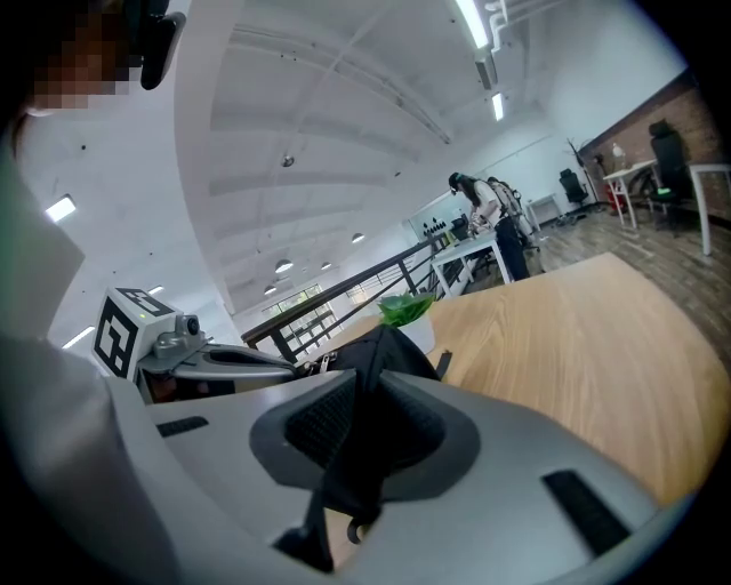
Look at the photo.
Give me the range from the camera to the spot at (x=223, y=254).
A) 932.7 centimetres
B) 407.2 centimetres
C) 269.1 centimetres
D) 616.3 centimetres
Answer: B
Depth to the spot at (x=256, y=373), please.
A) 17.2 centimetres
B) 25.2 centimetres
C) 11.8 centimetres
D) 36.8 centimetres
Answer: C
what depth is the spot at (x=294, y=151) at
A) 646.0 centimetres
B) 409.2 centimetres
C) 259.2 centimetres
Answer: C
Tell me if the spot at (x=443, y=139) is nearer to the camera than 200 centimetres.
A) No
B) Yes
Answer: A
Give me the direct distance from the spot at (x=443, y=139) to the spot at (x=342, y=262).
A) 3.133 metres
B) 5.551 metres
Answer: B
